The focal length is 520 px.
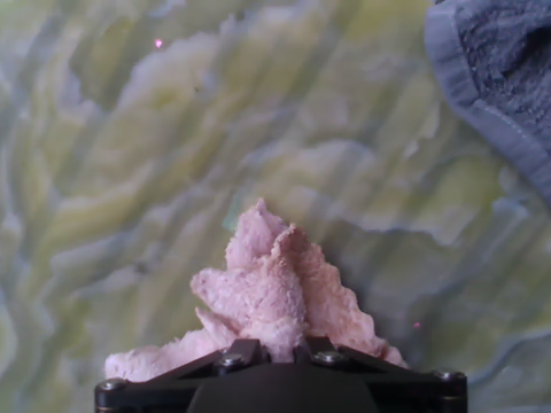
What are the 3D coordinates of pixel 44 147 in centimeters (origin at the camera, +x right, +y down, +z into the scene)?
(-11.7, -3.0, 26.8)

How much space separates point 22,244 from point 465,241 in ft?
0.75

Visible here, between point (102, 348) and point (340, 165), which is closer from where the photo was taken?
point (340, 165)

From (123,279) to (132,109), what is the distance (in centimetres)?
8.9

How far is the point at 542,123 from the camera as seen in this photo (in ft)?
0.80

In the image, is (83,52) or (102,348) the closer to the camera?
(83,52)

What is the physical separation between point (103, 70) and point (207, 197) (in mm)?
81

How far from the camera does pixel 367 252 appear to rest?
10.47 inches

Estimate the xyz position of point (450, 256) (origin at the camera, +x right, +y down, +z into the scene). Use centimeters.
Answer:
(9.0, 2.6, 26.3)

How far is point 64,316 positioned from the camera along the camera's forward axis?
0.925 feet

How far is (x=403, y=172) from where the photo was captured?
258 mm

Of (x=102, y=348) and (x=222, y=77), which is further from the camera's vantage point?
(x=102, y=348)

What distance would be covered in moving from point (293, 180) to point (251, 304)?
0.09 m

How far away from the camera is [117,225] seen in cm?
27.2

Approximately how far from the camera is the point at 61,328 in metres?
0.28

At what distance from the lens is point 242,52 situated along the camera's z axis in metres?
0.25

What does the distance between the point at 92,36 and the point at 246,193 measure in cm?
10.7

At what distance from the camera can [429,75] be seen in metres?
0.25

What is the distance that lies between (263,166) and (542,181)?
5.36 inches

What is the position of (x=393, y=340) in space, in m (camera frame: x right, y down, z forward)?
(0.062, 0.070, 0.272)

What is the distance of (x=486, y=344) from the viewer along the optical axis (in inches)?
10.60
